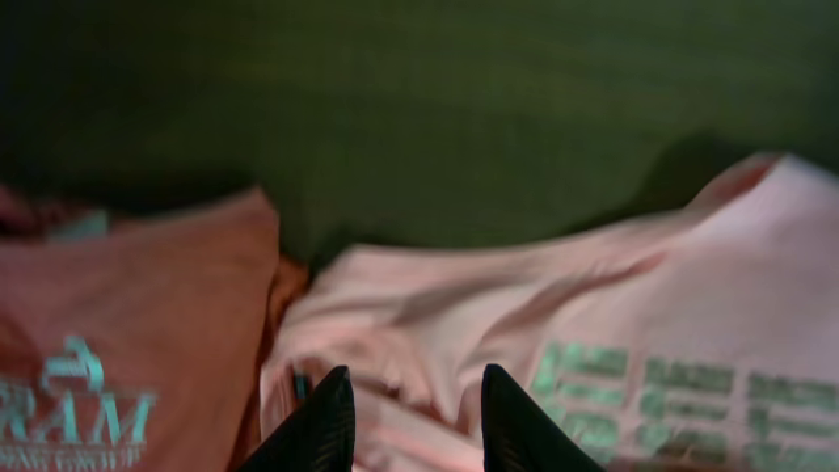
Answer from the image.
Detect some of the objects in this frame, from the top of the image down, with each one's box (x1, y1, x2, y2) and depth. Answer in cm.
pink fabric bag: [261, 157, 839, 472], 29.5 cm
pink fabric bag: [0, 191, 292, 472], 24.7 cm

